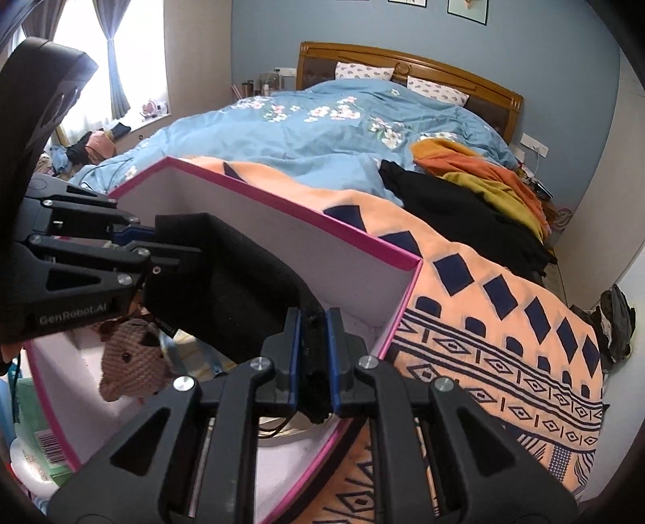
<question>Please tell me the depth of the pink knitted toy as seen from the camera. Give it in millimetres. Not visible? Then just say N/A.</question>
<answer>About 128 mm from the camera.</answer>
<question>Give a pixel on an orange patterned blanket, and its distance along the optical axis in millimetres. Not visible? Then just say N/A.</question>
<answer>504,315, 243 mm</answer>
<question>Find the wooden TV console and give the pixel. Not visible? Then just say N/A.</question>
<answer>N/A</answer>
